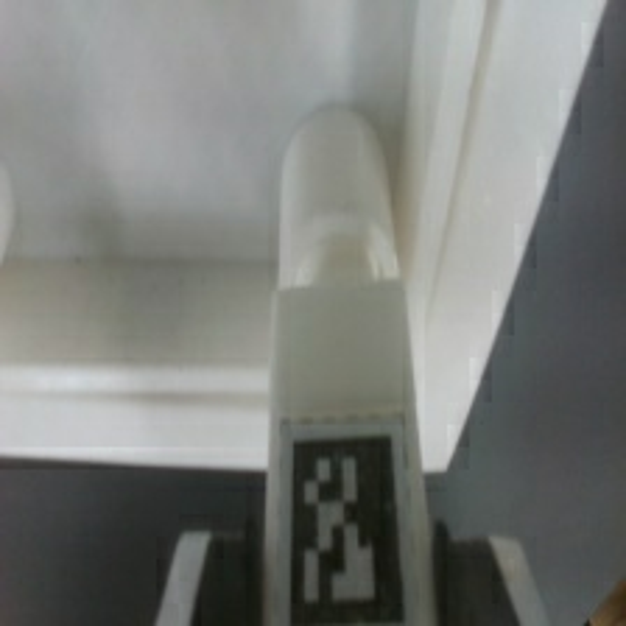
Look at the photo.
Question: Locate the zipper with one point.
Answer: Not in this picture

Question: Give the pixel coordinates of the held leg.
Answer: (x=347, y=336)

